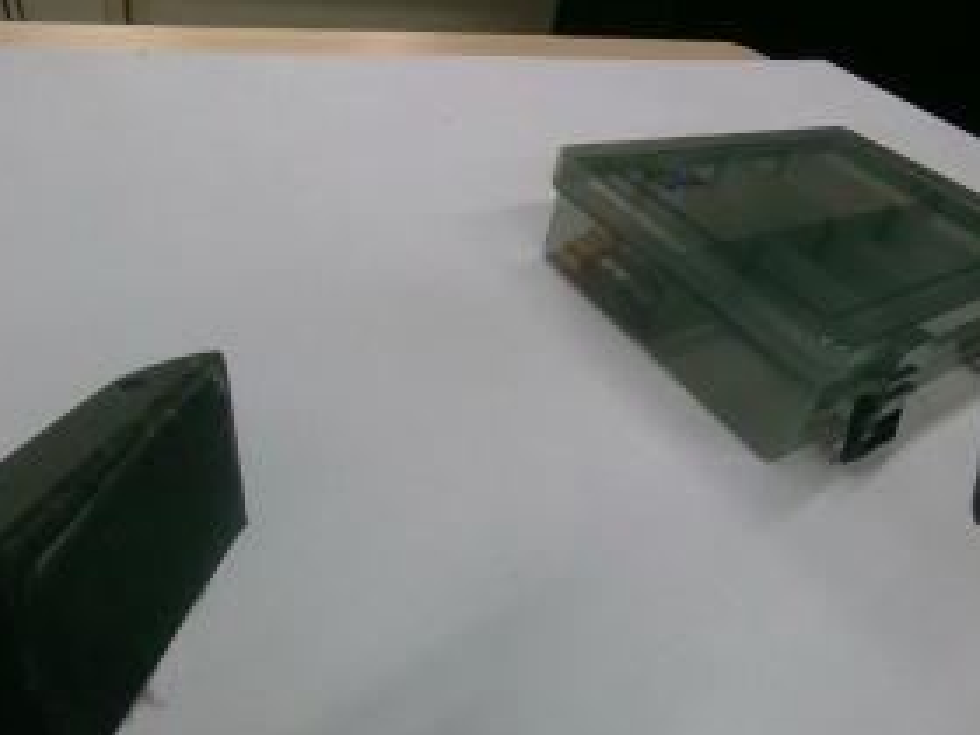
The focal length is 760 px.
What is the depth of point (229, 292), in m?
0.246
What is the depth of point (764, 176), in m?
0.328
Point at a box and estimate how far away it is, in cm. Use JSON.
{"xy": [813, 274], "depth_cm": 25.6}
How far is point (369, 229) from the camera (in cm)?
29.6
